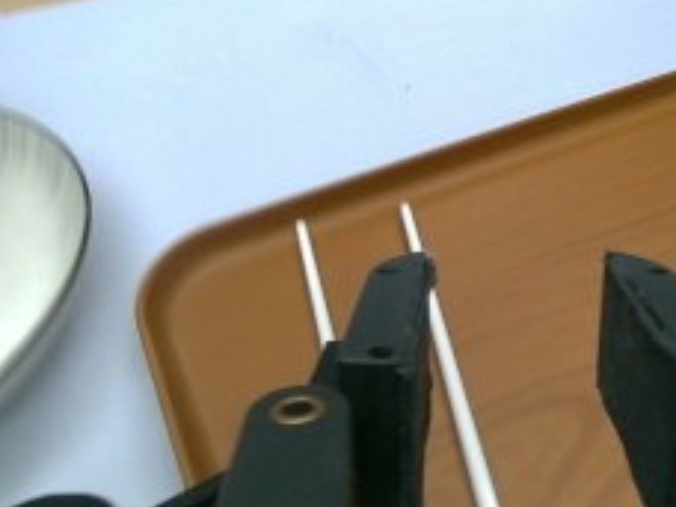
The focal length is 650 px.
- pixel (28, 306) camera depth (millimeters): 239
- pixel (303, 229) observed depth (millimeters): 254
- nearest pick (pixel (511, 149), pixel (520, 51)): pixel (511, 149)
